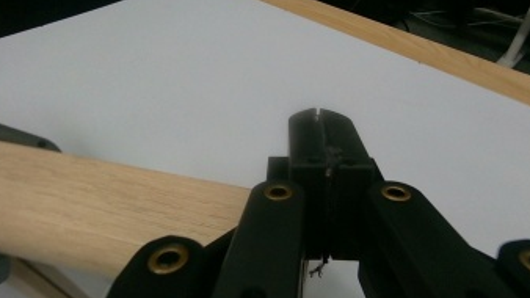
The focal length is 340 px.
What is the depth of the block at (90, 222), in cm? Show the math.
True size: about 3.3 cm
Edge pixels: (82, 266), (102, 161)
Size in pixels = sqrt((102 - 82)^2 + (266 - 161)^2) = 107 px
Distance = focal length * true size / size in pixels = 340 * 3.3 / 107 = 10.5 cm
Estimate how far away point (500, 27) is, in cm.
179.8
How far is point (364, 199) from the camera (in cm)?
7.3
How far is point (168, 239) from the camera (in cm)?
6.0
